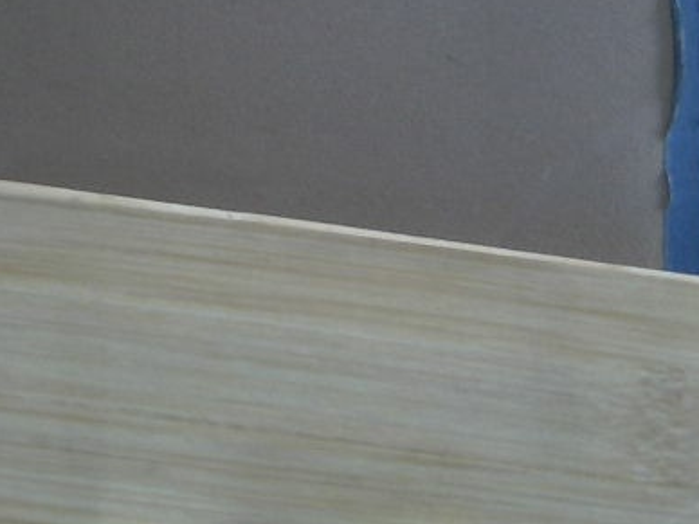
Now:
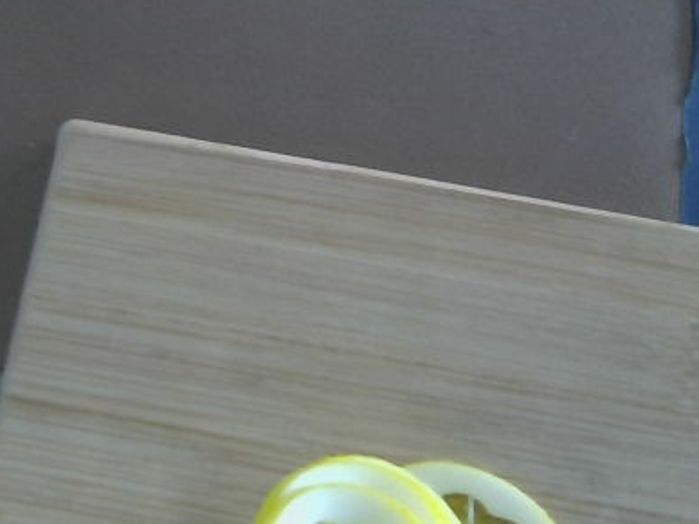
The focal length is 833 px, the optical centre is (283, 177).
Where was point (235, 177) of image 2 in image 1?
[127, 231]
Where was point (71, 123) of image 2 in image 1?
out of view
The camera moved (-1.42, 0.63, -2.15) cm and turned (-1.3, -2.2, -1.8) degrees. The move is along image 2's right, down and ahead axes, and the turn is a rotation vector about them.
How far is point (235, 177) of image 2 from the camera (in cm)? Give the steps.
Match in image 1: (127, 231)
Lens distortion: small
With the camera's turn undone = (127, 231) rotated by (1.3, 2.2, 1.8) degrees = (159, 207)
Shift in x = 159 − 235 = -76 px
Pixels from centre = 159 − 283 = -124 px
Depth = (focal length × move right − pixels from centre × move ahead) / shift = (833 × (-1.42) − (-124) × (-2.15)) / (-76) = (-1182.86 − 266.6) / (-76) = -1449.46 / (-76) = 19.1 cm
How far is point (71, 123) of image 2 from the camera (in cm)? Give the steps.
Match in image 1: out of view, so can't triangulate
Depth ≈ 19.6 cm
